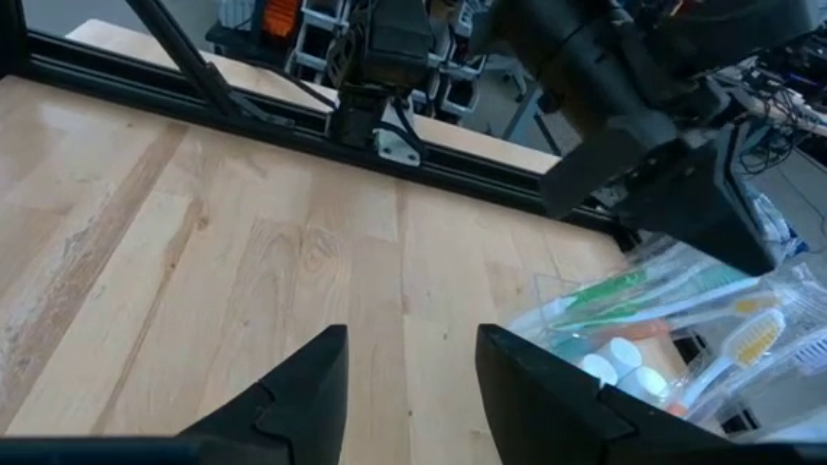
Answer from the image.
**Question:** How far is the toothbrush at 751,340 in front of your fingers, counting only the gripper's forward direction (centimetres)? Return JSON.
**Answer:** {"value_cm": 10.5}

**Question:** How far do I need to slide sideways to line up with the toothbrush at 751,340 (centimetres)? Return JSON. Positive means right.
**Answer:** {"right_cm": 17.9}

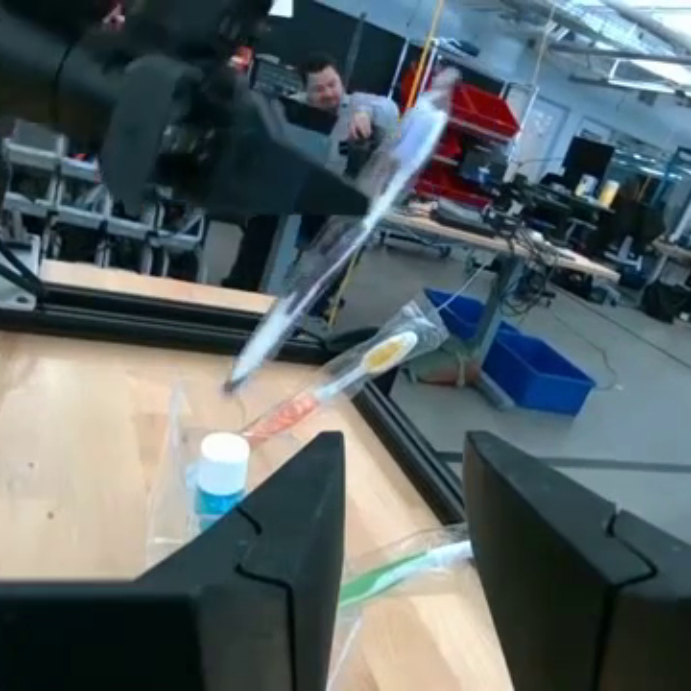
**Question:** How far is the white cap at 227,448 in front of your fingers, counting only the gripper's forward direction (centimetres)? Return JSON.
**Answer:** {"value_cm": 15.2}

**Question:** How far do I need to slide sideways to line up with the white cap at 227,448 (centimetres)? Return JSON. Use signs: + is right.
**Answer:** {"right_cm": -6.3}

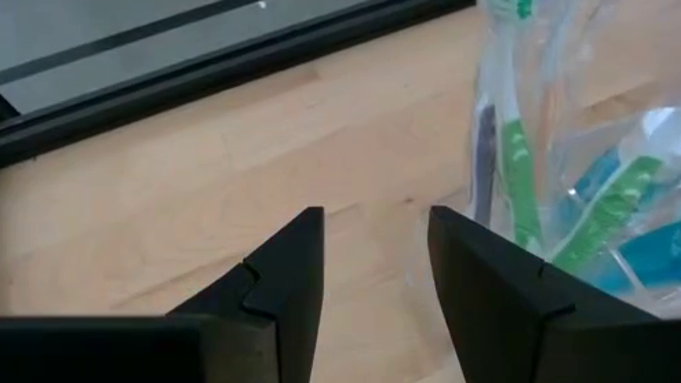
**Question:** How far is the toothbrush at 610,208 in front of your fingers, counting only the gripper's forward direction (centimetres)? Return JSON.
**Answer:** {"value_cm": 4.5}

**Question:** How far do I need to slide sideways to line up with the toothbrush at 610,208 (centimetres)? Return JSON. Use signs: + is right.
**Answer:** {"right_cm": 8.9}

